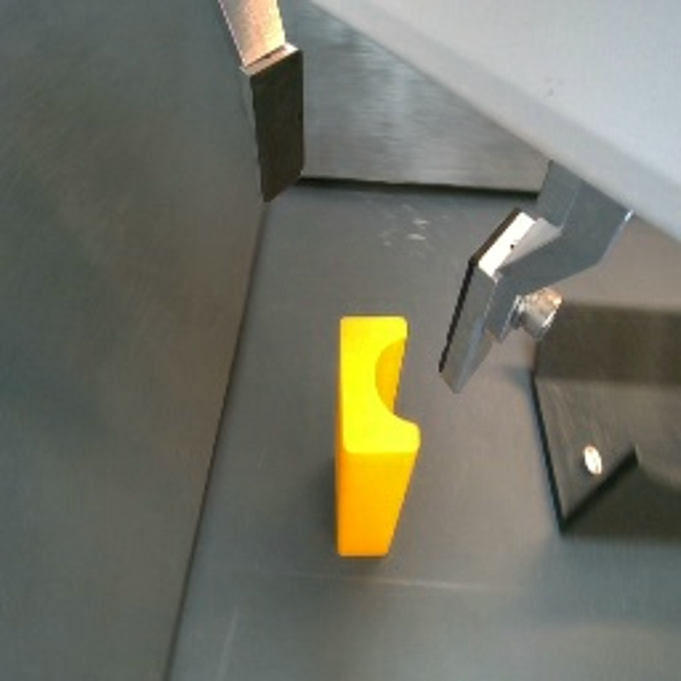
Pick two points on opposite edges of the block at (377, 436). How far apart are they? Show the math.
Actual span ≈ 3.1 cm
Edges: (336, 436), (418, 436)
Span in the image = 418 - 336 = 82 px
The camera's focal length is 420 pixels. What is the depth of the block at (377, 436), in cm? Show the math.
Depth = focal length * actual span / span in the image = 420 * 3.1 / 82 = 15.9 cm
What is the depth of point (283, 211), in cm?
36.4
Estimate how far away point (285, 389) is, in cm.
28.2
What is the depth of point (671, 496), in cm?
19.5
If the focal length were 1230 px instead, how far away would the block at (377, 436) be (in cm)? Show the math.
Depth = focal length * actual span / span in the image = 1230 * 3.1 / 82 = 46.5 cm
